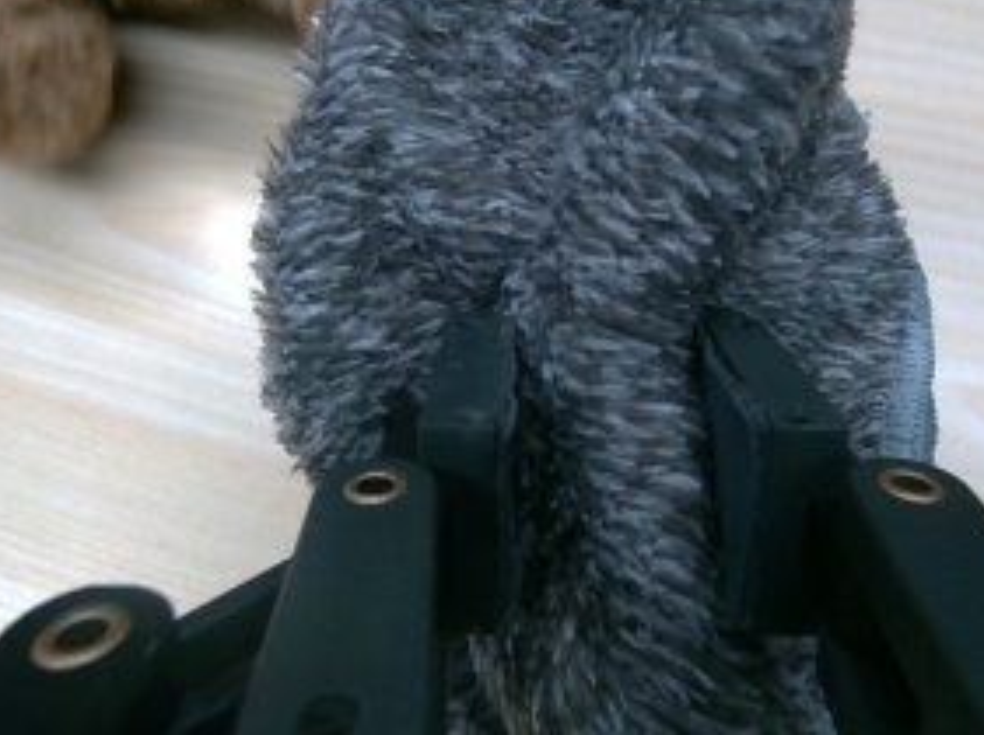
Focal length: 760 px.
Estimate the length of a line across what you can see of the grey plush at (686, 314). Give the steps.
Real span ≈ 10.0 cm
Endpoints: (257, 314), (929, 314)
Span in the image = 929 − 257 = 672 px
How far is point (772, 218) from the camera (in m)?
0.109
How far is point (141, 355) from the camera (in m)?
0.202
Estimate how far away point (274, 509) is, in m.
0.183
